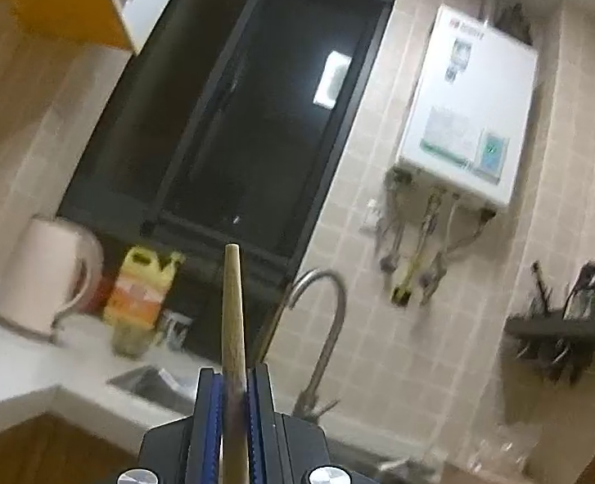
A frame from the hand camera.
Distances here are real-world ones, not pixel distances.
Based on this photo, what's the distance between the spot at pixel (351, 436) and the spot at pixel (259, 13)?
About 1328 millimetres.
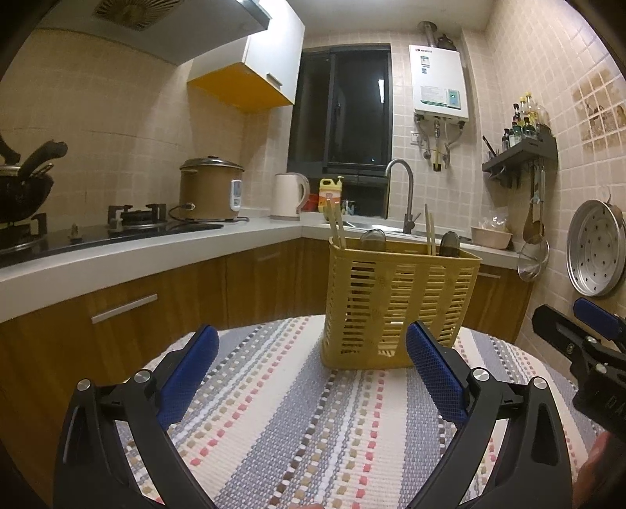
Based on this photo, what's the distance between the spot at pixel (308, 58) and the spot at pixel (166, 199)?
About 1548 millimetres.
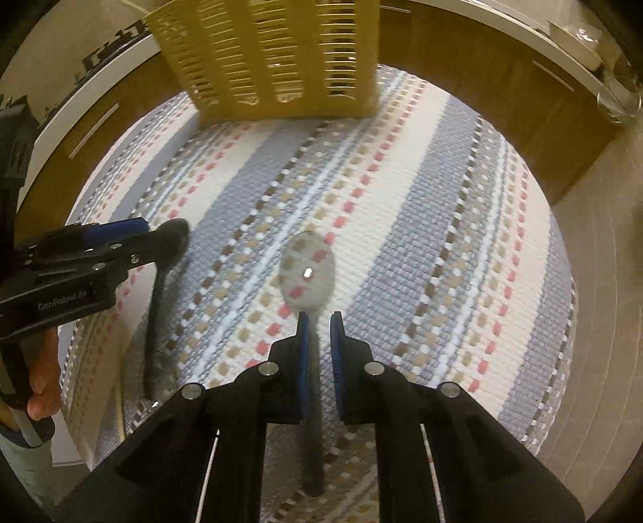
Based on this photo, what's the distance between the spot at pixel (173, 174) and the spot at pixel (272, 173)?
About 107 millimetres.
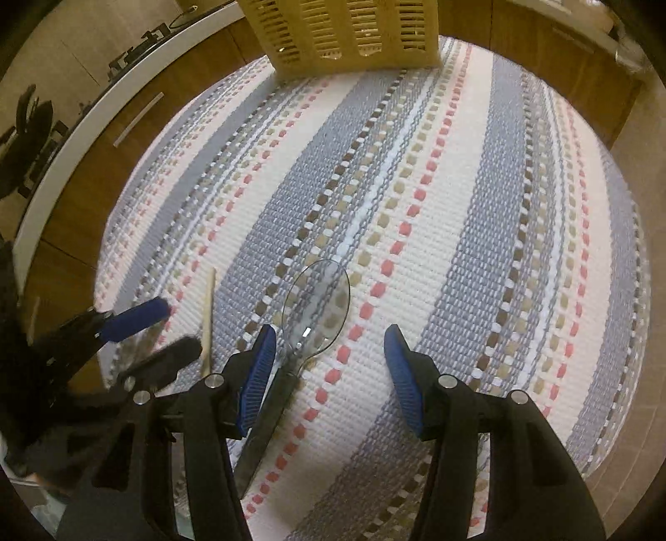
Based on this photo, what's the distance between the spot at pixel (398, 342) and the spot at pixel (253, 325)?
About 87 millimetres.
